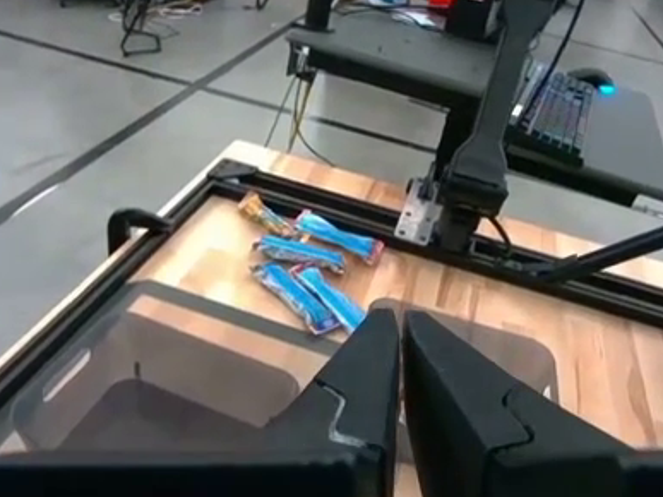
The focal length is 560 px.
Of the two, the point at [519, 161] and the point at [281, 24], the farther is the point at [281, 24].
The picture puts the point at [230, 131] at a depth of 2.82 metres.
The point at [208, 119] has a depth from the camera of 2.89 metres.
In the depth comparison of the point at [345, 131] and the point at [196, 9], the closer one is the point at [345, 131].
The point at [471, 359] has a depth from the camera of 0.08 metres.
The vector from the point at [208, 119] to the point at [345, 131] has a length of 0.74 metres.
Measured in 3D, the distance from the point at [281, 24] to the point at [471, 359] is 4.61 metres.
